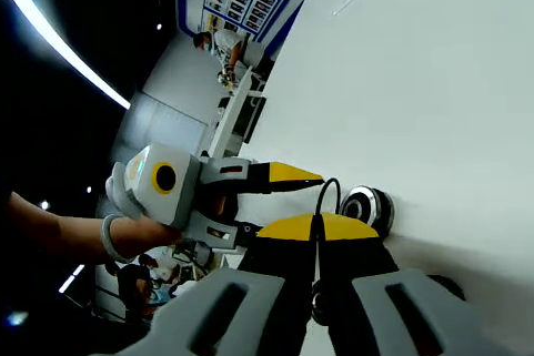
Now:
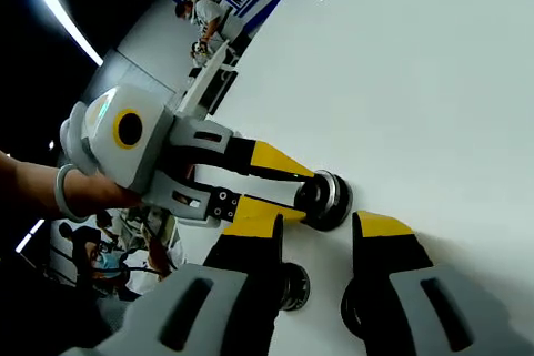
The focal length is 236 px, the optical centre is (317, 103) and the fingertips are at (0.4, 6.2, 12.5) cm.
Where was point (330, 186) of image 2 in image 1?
[370, 201]
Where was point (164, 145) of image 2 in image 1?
[197, 186]
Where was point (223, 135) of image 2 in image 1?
[243, 165]
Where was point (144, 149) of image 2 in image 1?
[180, 191]
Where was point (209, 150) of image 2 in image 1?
[235, 179]
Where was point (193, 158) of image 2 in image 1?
[223, 191]
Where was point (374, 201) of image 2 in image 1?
[415, 211]
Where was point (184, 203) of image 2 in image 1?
[218, 236]
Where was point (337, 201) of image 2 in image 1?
[379, 214]
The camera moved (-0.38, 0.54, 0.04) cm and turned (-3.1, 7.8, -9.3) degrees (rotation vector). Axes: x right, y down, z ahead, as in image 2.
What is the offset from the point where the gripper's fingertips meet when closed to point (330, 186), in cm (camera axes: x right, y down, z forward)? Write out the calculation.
Match in image 1: (370, 201)
Lens distortion: small
Corrected for the turn = (370, 201) rotated by (3.1, -7.8, 9.3) degrees = (322, 189)
Disparity in x = 322 - 330 = -8 px, too small to triangulate
Depth by eye ≈ 14.9 cm
Right of the camera ≈ 0.8 cm
Down from the camera ≈ 5.5 cm
Offset = (right, down, depth) - fingertips = (0.8, 5.5, 14.9) - (0.4, 6.2, 12.5) = (0.4, -0.7, 2.4) cm
Would the fingertips close on that exact spot? no
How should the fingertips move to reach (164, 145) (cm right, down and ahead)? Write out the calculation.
Match in image 1: (197, 186)
Lens distortion: too large to triangulate
Depth by eye ≈ 16.0 cm
Right of the camera ≈ -12.4 cm
Down from the camera ≈ 3.4 cm
Offset = (right, down, depth) - fingertips = (-12.4, 3.4, 16.0) - (0.4, 6.2, 12.5) = (-12.8, -2.8, 3.5) cm
Would the fingertips close on that exact spot? no
